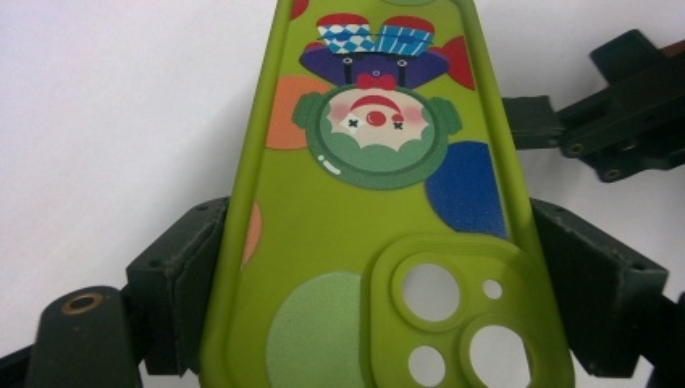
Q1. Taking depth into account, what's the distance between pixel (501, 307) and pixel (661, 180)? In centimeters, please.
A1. 21.8 centimeters

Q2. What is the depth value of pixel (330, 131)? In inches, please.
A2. 3.5 inches

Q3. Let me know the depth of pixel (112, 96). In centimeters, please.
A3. 19.9 centimeters

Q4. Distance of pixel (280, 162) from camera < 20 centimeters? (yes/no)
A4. yes

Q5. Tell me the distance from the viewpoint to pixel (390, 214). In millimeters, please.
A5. 79 millimeters

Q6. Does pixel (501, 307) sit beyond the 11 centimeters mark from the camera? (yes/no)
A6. no

